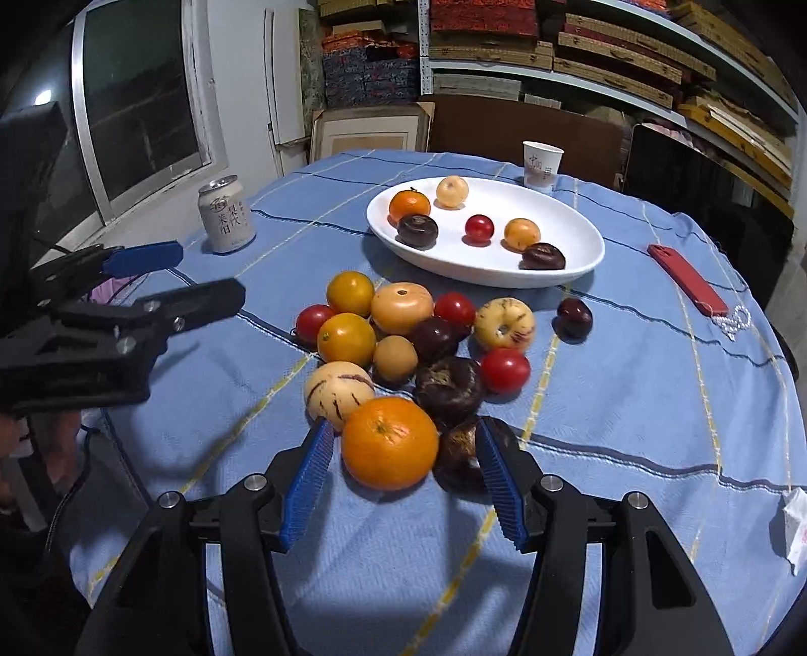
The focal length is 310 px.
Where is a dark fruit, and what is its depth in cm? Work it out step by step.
Pixel: (418, 231)
Edges: (397, 225), (437, 235)
Span in pixels = sqrt((437 - 397)**2 + (235 - 225)**2) = 41 px
Actual span ~ 3.9 cm
Depth = focal length * actual span / span in pixels = 310 * 3.9 / 41 = 29.5 cm
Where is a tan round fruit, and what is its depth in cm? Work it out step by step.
Pixel: (337, 388)
Edges: (311, 417), (360, 368)
Span in pixels = sqrt((360 - 311)**2 + (417 - 368)**2) = 69 px
Actual span ~ 3.8 cm
Depth = focal length * actual span / span in pixels = 310 * 3.8 / 69 = 17.1 cm
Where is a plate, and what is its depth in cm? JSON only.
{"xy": [567, 226], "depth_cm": 31.7}
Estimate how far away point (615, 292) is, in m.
0.261
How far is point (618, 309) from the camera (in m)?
0.244
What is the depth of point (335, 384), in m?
0.159
